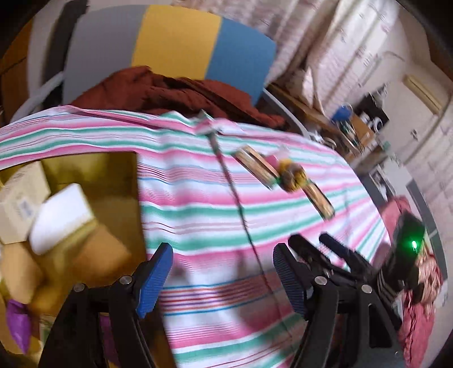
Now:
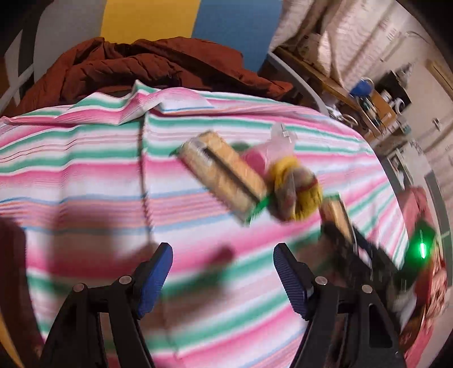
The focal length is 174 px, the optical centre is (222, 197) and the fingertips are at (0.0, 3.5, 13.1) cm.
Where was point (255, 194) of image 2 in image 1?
[274, 174]
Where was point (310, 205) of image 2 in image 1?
[301, 180]
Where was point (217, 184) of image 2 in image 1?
[256, 169]
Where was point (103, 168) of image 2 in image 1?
[195, 155]
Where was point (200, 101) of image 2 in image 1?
[238, 128]
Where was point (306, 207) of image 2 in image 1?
[299, 181]
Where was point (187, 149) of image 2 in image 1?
[239, 152]
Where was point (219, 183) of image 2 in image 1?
[257, 168]
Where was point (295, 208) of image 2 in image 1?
[293, 182]
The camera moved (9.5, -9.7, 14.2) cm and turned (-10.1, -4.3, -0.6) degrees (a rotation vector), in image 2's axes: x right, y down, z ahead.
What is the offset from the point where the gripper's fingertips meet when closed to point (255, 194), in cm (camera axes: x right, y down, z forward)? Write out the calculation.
Match in image 1: (274, 174)
Lens distortion: small
Without the rotation = (274, 174) rotated by (10.1, 4.3, 0.6) degrees = (291, 141)
Shift in y = 141 - 194 = -53 px
Pixels from centre = 141 - 197 = -56 px
Depth = (focal length * move down - pixels from centre * move ahead) / shift = (174 * (-9.7) - (-56) * 14.2) / (-53) = (-1687.8 - (-795.2)) / (-53) = -892.6 / (-53) = 16.8 cm
Right of the camera = (x - centre x) * depth / focal length = (255 - 222) * 16.8 / 174 = 3.2 cm
Down from the camera = (y - centre y) * depth / focal length = (194 - 197) * 16.8 / 174 = -0.3 cm
From the fingertips = (right, down, depth) - fingertips = (3.2, -0.3, 16.8) - (0.0, 3.5, 13.1) = (3.2, -3.8, 3.7) cm
Would the fingertips close on that exact spot? no
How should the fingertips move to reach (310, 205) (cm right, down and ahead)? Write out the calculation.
Match in image 1: (301, 180)
Lens distortion: too large to triangulate
Estimated depth: about 16.1 cm
Right of the camera: about 8.9 cm
Down from the camera: about 0.8 cm
From the fingertips = (right, down, depth) - fingertips = (8.9, 0.8, 16.1) - (0.0, 3.5, 13.1) = (8.9, -2.7, 3.0) cm
Would the fingertips close on that exact spot? no
